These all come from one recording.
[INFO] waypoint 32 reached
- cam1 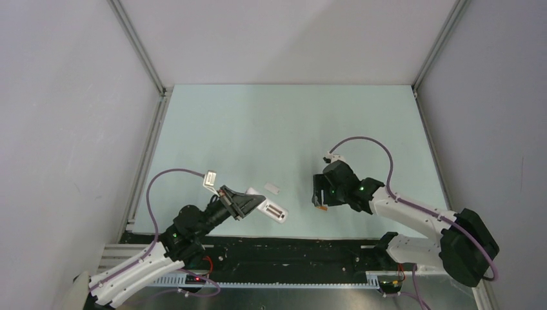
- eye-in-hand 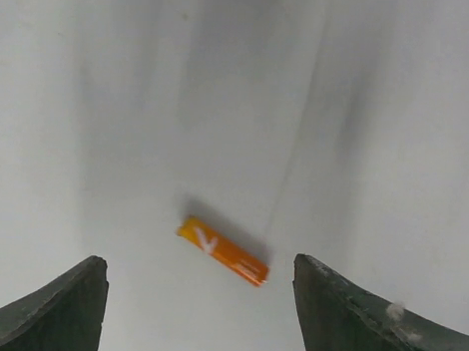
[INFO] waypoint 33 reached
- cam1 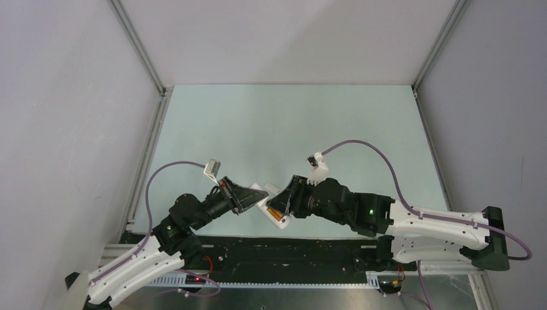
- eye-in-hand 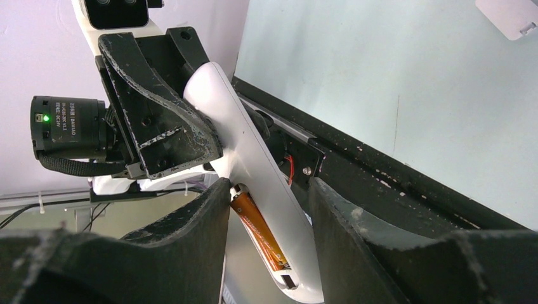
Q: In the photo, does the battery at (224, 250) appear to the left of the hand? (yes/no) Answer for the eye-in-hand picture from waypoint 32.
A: no
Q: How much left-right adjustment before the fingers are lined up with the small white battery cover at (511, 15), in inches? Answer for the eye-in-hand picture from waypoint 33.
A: right by 8.5
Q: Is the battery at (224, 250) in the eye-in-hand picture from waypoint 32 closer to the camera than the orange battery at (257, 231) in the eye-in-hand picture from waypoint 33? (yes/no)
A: no
